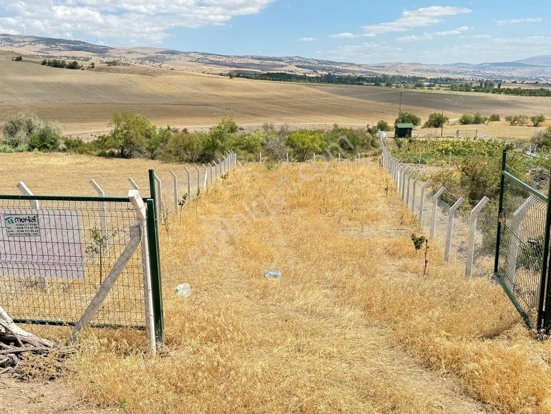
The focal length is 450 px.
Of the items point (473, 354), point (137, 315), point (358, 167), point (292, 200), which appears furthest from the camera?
point (358, 167)

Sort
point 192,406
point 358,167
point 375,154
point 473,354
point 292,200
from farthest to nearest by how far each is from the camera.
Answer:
1. point 375,154
2. point 358,167
3. point 292,200
4. point 473,354
5. point 192,406

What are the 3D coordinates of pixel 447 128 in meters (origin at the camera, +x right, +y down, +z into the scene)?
(24.69, -11.32, 65.00)

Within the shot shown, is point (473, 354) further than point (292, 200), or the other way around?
point (292, 200)

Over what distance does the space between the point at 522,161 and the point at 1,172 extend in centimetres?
2493

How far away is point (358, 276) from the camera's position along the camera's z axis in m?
8.36

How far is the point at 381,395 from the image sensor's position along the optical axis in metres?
4.58

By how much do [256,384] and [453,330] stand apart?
2793 mm

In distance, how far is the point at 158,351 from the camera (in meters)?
5.29

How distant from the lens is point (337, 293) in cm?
775

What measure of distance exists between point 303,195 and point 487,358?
11897 mm

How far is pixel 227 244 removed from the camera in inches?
433

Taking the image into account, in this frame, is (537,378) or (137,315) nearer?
(537,378)

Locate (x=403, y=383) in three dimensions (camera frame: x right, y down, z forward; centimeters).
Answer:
(137, 189, 484)

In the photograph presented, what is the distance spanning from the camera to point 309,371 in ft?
16.5

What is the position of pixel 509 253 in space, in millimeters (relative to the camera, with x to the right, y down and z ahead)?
(3714, 730, 7160)

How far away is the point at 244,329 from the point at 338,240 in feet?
17.6

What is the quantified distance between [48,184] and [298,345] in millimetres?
19165

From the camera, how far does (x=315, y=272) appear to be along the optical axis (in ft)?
28.7

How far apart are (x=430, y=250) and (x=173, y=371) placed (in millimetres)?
7103

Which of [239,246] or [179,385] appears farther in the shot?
[239,246]

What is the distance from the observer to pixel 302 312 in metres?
6.91

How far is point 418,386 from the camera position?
4859 mm
